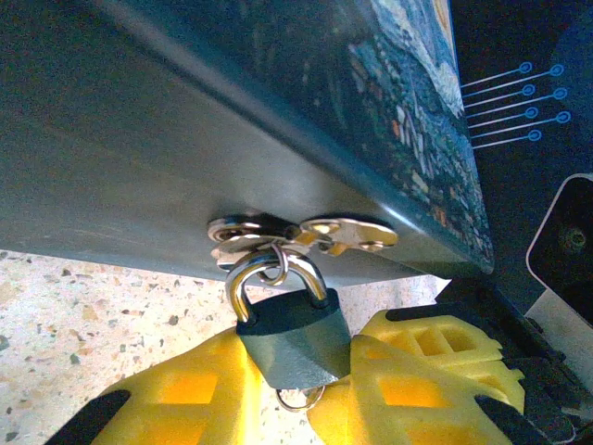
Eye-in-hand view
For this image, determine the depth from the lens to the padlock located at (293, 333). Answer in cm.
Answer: 7.8
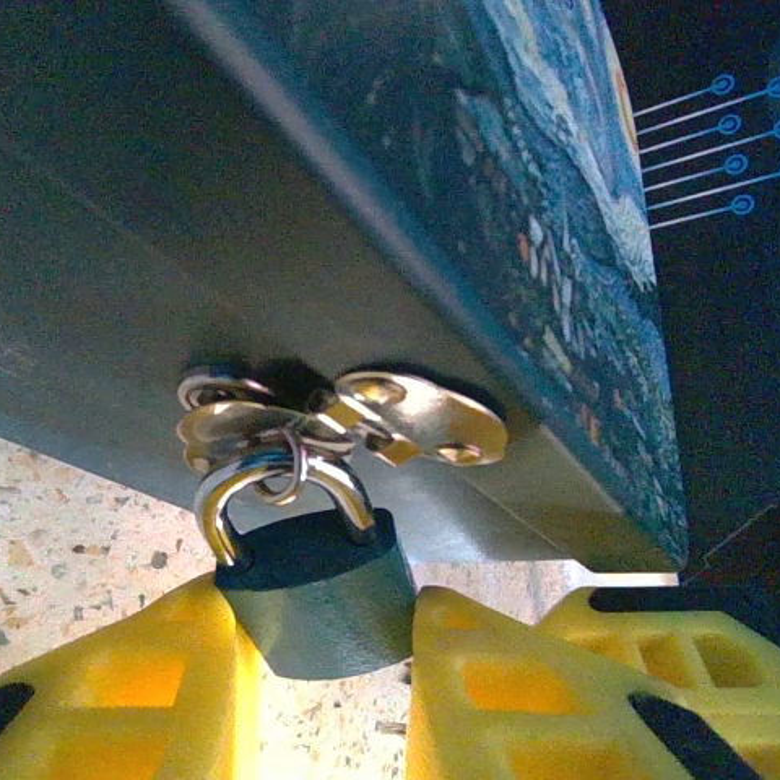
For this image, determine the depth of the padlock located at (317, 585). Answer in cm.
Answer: 7.8
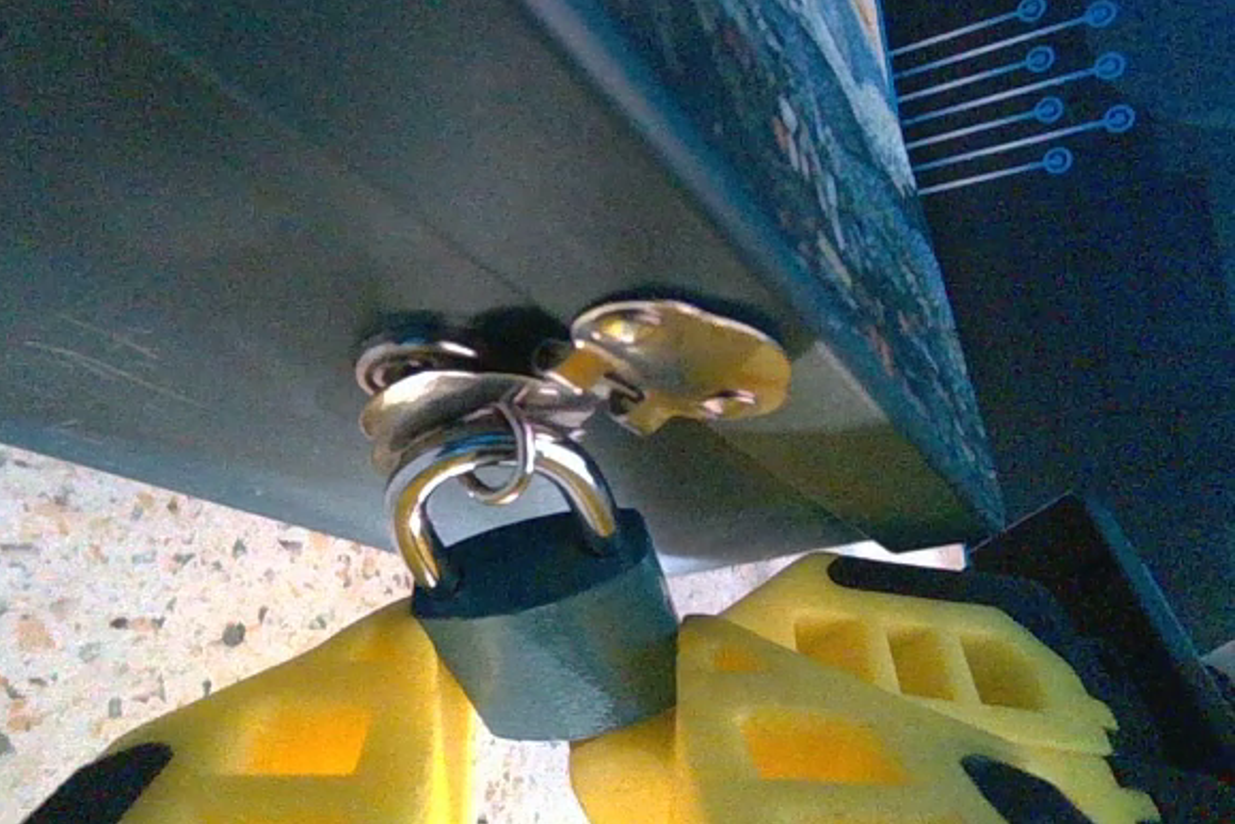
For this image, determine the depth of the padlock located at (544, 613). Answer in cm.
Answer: 7.8
